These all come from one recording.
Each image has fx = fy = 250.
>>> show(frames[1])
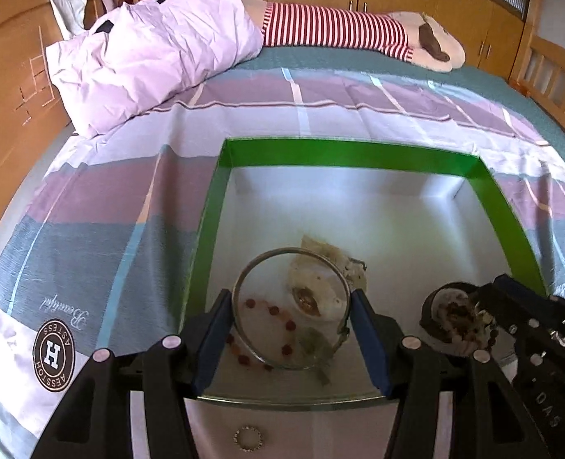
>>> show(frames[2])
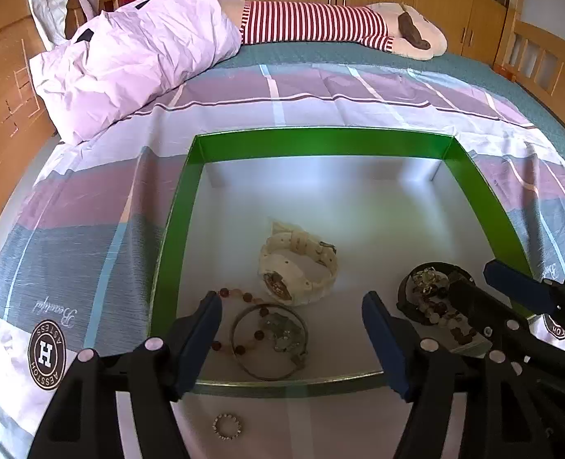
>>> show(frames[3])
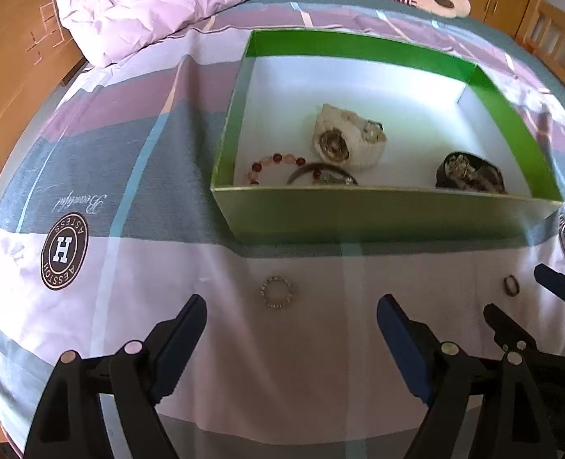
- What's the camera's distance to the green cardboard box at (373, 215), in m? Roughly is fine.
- 0.14 m.
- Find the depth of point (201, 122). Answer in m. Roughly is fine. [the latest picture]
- 0.24 m.
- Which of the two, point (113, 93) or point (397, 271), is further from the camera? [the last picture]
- Point (113, 93).
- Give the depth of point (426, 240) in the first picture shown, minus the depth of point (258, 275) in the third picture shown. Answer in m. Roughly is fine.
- 0.06 m.
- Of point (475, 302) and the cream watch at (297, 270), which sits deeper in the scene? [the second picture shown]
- The cream watch at (297, 270).
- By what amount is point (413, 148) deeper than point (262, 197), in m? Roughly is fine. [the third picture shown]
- 0.10 m.
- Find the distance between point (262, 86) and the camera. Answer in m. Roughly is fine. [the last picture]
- 0.26 m.
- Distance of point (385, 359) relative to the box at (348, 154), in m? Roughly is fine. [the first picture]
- 0.20 m.
